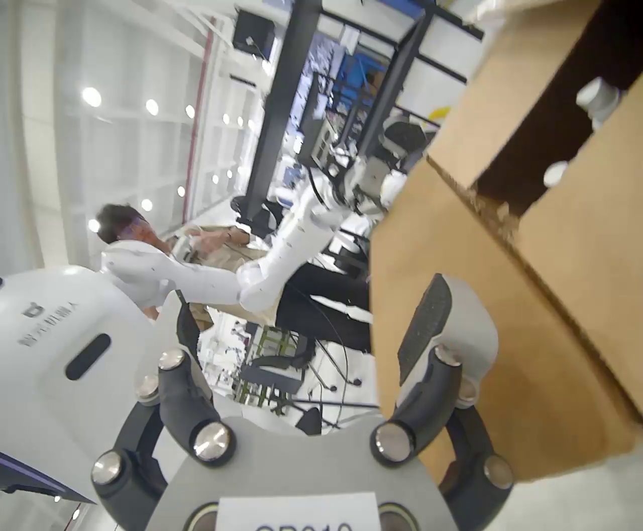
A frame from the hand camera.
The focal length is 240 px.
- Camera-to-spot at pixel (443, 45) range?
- about 2.199 m
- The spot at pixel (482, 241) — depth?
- about 0.150 m
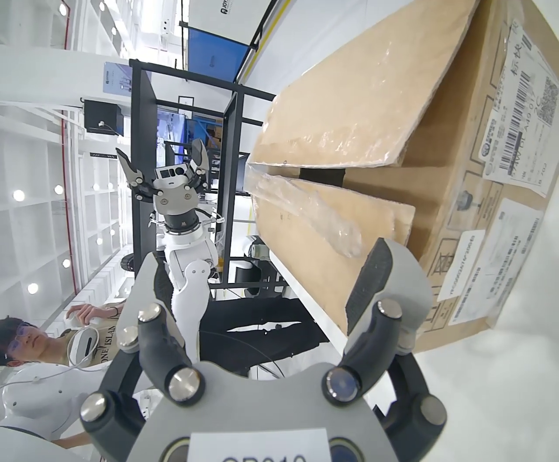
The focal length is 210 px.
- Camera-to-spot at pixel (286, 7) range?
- about 2.148 m
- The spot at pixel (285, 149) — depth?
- about 0.245 m
